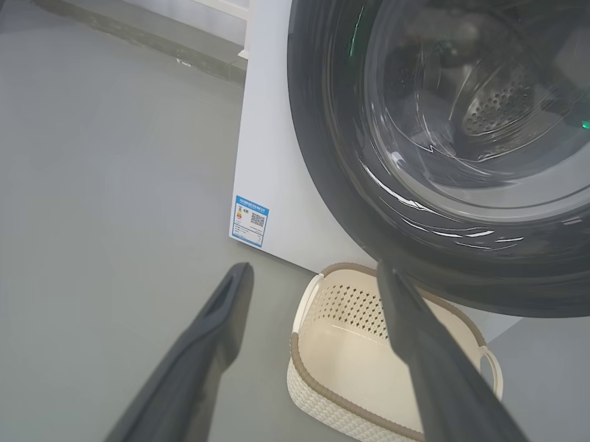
Query: Which has more distance from the camera: pixel <141, 214> or pixel <16, 390>?
Result: Pixel <141, 214>
Query: How far does pixel <294, 91> lie from the point of view of this shot?
Result: Around 389 millimetres
Query: For pixel <251, 353> and pixel <568, 154>, whose distance to the camera is larger?
Result: Pixel <251, 353>
Query: Report the depth value at pixel <269, 114>.
Result: Around 455 millimetres
